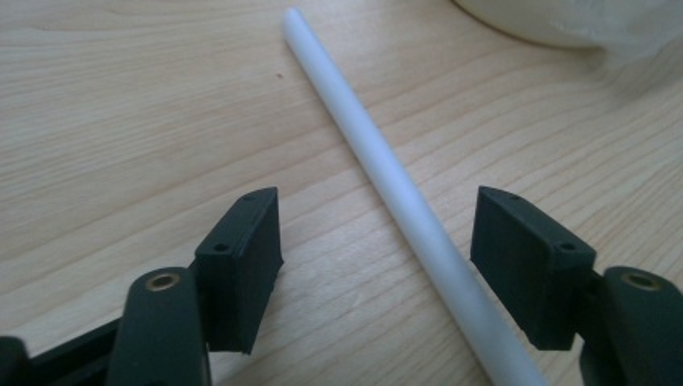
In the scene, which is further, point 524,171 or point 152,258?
point 524,171

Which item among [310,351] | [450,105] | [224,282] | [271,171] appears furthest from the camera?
[450,105]

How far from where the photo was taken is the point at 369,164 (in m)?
0.129

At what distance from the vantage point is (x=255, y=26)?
0.165 meters

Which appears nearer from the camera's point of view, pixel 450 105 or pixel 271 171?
pixel 271 171

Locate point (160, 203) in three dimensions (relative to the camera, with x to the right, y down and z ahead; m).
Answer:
(-0.062, 0.004, 0.121)

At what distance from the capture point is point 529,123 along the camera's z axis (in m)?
0.156

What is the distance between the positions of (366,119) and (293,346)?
84 mm

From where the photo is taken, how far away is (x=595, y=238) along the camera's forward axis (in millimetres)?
133

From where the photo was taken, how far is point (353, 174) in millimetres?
135

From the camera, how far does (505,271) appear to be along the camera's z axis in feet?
0.270

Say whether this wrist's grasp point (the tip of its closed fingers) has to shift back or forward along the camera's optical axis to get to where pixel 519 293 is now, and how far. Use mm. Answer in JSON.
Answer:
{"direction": "back", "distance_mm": 36}

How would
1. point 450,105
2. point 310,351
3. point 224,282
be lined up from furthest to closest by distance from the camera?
point 450,105
point 310,351
point 224,282

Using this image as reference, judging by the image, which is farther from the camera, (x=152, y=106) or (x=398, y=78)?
(x=398, y=78)

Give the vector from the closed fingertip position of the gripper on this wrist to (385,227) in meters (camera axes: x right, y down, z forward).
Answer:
(0.006, 0.006, 0.014)

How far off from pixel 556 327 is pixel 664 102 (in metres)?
0.168

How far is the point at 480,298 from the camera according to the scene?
9.0 cm

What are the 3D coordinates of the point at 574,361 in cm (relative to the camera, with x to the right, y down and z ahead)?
(6.4, 4.6, 9.4)

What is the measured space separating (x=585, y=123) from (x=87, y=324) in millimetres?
209

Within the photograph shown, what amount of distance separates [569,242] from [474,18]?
0.160 m

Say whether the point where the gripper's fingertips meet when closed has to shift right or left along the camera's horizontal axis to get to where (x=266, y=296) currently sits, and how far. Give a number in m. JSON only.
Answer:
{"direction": "left", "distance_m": 0.028}

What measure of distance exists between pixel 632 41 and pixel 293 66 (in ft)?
0.518

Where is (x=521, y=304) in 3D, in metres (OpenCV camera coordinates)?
(0.039, 0.025, 0.076)

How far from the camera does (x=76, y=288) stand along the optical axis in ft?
0.348

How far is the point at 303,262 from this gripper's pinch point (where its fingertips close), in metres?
0.029

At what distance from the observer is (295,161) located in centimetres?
13.4
